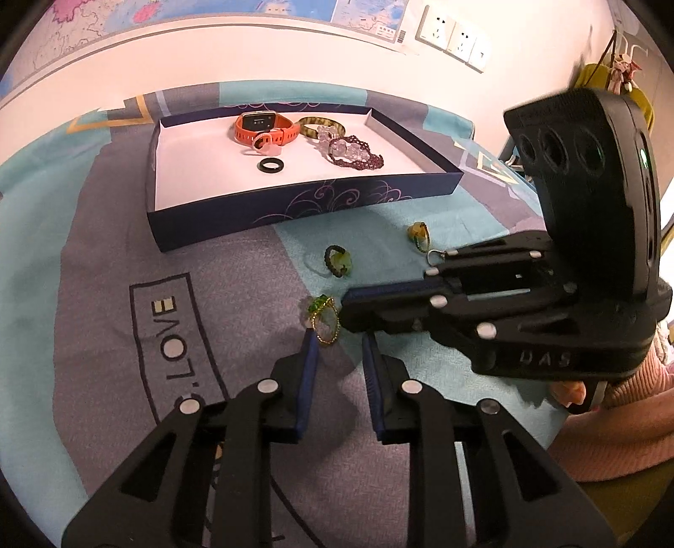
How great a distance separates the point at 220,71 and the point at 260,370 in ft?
1.268

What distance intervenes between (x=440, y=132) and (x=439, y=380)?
1.948ft

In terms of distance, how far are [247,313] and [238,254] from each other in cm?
4.2

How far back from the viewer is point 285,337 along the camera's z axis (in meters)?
0.126

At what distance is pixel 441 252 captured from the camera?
0.196 meters

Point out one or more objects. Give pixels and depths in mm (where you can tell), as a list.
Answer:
- green bead ring (339, 261)
- black ring (269, 166)
- green stone (324, 322): 137 mm
- orange watch (263, 126)
- navy box (294, 210): 175 mm
- amber ring (416, 234)

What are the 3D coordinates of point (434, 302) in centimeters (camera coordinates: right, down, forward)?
(4.0, 1.2, 10.2)

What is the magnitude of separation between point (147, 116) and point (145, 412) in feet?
1.182

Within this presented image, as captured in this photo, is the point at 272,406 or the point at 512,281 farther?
the point at 512,281

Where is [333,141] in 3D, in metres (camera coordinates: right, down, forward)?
(-0.005, -0.137, 0.248)

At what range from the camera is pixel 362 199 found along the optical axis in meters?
0.203

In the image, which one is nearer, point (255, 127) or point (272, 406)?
point (272, 406)

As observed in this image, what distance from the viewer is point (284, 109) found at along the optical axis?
0.904 feet

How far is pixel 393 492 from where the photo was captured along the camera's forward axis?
8.6 centimetres

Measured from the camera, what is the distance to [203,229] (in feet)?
0.470

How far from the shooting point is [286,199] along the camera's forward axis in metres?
0.162

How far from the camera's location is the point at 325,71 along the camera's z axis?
0.332 m

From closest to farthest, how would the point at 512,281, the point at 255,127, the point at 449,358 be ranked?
1. the point at 512,281
2. the point at 449,358
3. the point at 255,127
